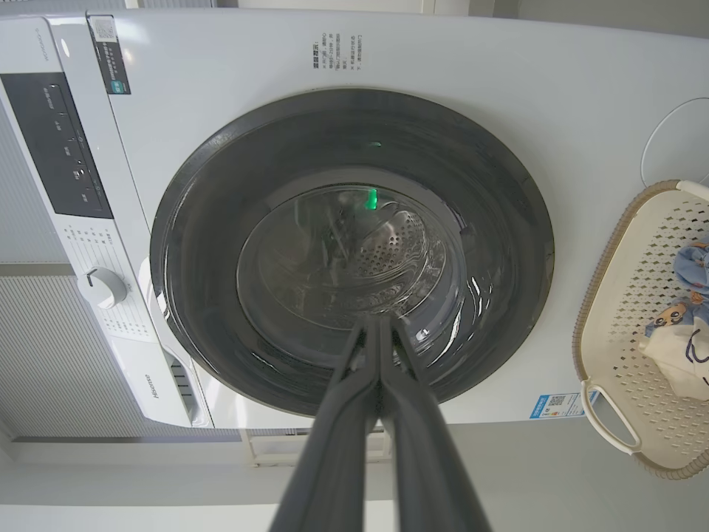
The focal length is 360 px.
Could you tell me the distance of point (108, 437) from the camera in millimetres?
2147

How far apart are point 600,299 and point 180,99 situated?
0.538 meters

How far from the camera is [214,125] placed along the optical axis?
14.19 inches

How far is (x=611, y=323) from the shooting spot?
1.560 ft

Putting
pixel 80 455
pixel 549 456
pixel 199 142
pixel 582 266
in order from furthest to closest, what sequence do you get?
pixel 80 455, pixel 549 456, pixel 582 266, pixel 199 142

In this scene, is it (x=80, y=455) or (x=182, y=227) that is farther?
(x=80, y=455)

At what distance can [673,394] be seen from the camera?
1.401 ft

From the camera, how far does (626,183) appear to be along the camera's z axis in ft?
1.304

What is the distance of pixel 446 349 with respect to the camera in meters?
0.503

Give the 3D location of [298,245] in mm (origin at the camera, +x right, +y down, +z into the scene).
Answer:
(-71, -26, 471)

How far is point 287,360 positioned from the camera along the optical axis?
1.725 ft

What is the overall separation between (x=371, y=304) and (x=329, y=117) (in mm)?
287

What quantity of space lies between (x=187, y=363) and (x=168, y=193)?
28.9cm

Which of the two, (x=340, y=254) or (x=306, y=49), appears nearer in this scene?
(x=306, y=49)

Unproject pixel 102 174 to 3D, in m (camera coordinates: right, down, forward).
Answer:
(-0.265, -0.097, 0.389)

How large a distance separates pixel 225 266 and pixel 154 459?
2.101m

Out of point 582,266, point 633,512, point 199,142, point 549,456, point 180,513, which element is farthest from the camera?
point 180,513

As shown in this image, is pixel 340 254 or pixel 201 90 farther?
pixel 340 254

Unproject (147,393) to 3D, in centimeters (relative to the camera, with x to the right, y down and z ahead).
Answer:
(-32.4, 20.0, 58.2)

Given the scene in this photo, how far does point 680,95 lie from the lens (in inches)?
13.70

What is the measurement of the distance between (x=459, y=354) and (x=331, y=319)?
189 millimetres

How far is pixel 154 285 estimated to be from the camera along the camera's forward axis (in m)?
0.417

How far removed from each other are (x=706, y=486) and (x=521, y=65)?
55.0cm
